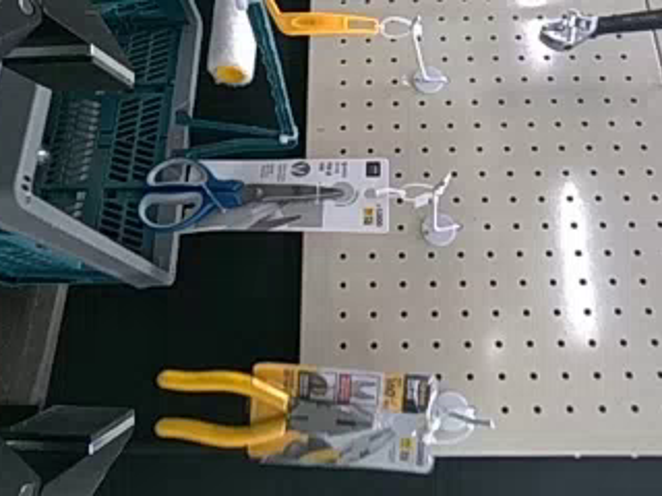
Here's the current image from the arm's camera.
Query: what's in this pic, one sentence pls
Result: A gripper's view of a pegboard display with hanging hand tools, next to a teal and grey plastic basket.
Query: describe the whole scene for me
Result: A light pegboard with several tools hanging from hooks is seen sideways, including blue-handled scissors and yellow-handled pliers on packaging cards. A paint roller and part of an adjustable wrench are near the top. On the left there's a teal and grey plastic basket, with dark gripper fingers at the edge of the frame.
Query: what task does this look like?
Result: Probably picking or hanging tools at a pegboard
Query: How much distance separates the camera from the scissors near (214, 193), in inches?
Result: Roughly 14.6 in.
